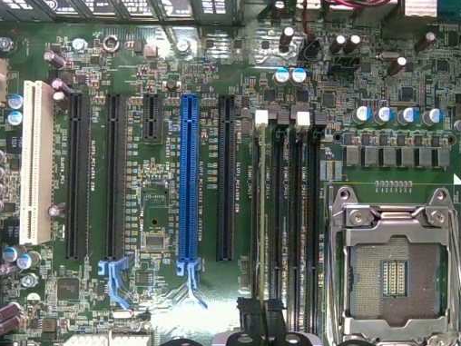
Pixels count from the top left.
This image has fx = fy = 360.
Q: To push the empty processor socket closer to the ram, which way in the camera image should the gripper shove it, left or right?
A: left
Q: Say the empty processor socket is blown leftward. Does it drift toward the edge or the middle of the image?
A: the middle
